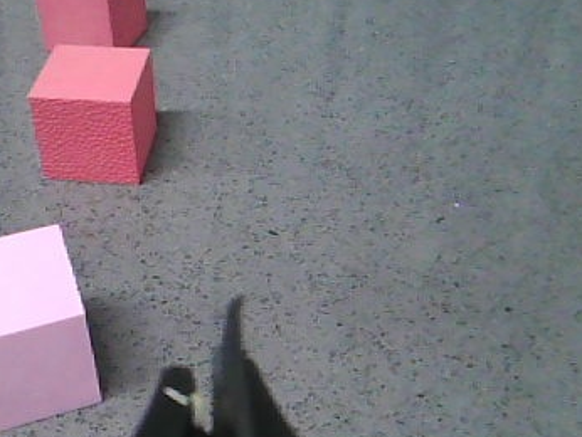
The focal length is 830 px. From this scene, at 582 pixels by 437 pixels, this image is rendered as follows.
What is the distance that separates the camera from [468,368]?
0.396 meters

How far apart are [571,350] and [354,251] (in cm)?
11.5

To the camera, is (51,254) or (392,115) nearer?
(51,254)

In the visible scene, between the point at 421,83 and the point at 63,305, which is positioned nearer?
the point at 63,305

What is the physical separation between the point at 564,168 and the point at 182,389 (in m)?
0.453

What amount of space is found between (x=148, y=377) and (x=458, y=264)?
0.174 m

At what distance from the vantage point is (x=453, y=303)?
42.8 centimetres

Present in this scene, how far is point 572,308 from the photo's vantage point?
429 mm

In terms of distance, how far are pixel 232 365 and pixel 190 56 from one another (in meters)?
0.526

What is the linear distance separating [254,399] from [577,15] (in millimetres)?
637

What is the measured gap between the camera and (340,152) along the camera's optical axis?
1.721 ft

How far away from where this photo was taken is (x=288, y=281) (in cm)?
43.4

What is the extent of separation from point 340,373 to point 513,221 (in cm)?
15.1

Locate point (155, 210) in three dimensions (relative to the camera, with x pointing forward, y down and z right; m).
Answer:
(0.474, -0.004, -0.078)

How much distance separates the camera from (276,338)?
1.327 ft

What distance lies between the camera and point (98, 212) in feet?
1.545

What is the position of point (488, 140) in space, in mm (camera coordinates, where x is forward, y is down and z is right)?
(538, -49, 123)

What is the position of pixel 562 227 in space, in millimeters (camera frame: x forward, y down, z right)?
(476, 5, 147)

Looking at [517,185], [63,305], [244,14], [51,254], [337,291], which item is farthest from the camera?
[244,14]

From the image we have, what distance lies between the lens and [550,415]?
0.378 metres

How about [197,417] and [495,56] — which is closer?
[197,417]

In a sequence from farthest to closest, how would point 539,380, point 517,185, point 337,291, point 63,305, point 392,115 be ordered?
point 392,115
point 517,185
point 337,291
point 539,380
point 63,305

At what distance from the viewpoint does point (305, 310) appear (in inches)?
16.54
